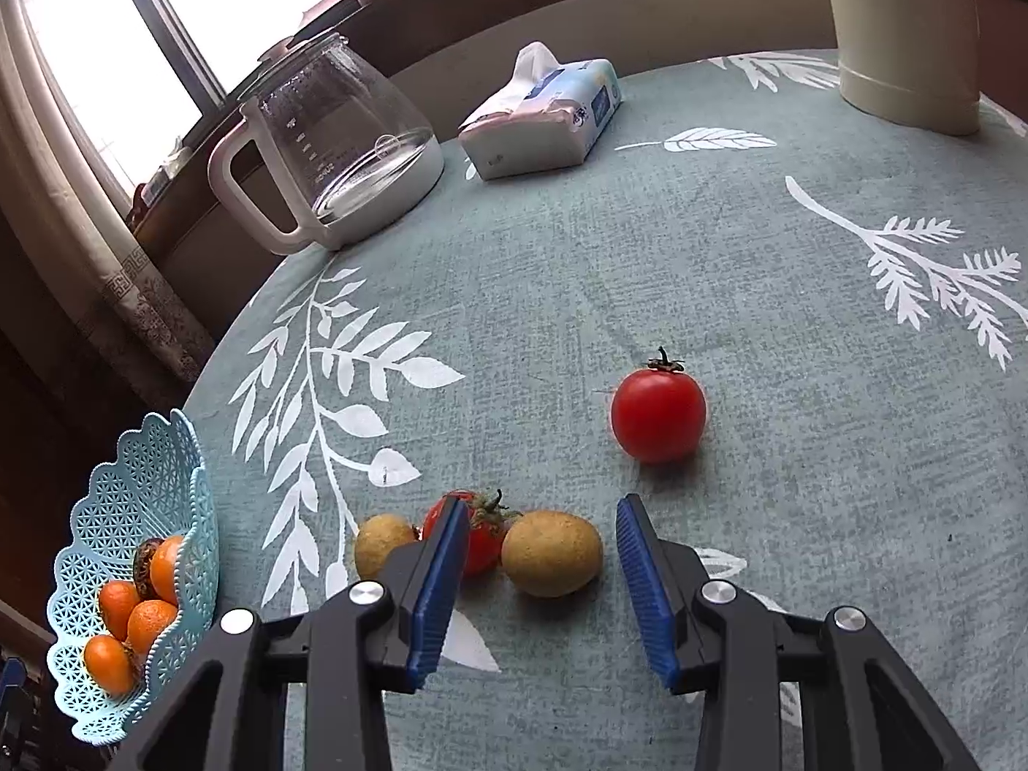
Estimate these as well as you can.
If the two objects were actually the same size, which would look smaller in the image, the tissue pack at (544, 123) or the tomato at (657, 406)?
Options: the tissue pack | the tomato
the tissue pack
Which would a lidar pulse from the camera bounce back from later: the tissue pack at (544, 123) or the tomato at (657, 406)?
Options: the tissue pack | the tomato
the tissue pack
